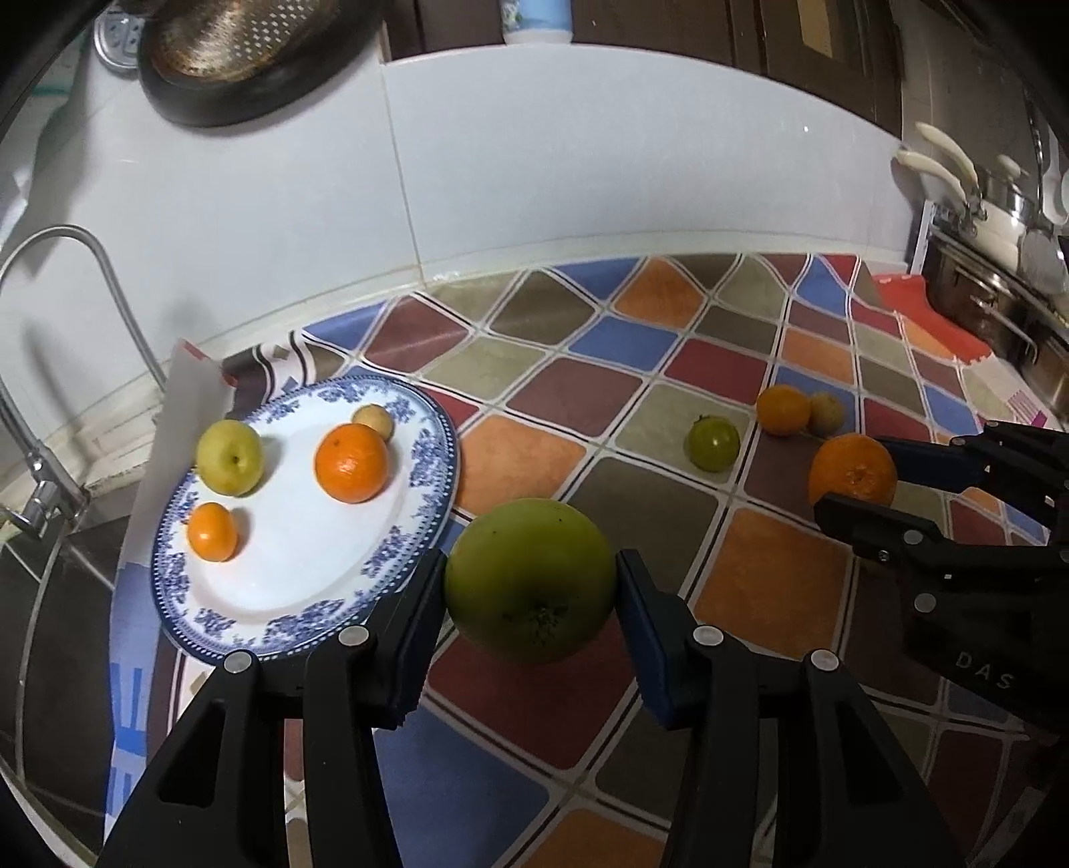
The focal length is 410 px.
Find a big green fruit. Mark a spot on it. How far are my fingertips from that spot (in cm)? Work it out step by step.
Where the fingertips would meet: at (528, 560), depth ≈ 13.1 cm
Big green fruit: at (532, 571), depth ≈ 9.7 cm
Forward = object depth - fingertip depth = 9.7 - 13.1 = -3.4 cm
Right of the fingertips ≈ 0.1 cm
Down from the fingertips ≈ -0.6 cm
Distance = √(forward² + right² + down²) = √((-3.4)² + 0.1² + (-0.6)²) = 3.5 cm
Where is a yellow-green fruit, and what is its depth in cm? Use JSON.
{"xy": [826, 411], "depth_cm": 19.6}
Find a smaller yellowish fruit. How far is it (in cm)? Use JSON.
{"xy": [369, 411], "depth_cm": 22.9}
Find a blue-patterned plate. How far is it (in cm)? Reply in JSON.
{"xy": [313, 561], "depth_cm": 18.1}
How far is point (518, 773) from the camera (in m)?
0.111
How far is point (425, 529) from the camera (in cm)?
17.8
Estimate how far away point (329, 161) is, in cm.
22.9
